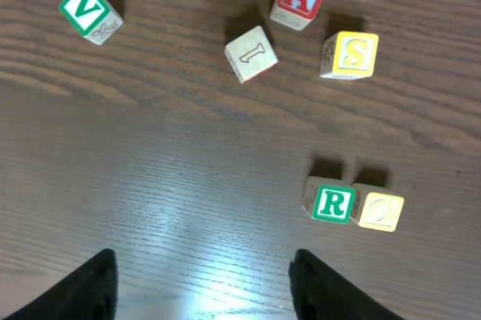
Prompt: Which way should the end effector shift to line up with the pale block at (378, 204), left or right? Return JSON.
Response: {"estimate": "right"}

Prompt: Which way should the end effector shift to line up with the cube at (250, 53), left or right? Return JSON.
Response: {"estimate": "right"}

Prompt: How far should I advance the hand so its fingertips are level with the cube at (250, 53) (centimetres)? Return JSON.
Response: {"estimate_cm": 16.0}

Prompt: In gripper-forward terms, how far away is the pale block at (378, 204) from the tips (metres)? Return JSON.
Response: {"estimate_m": 0.124}

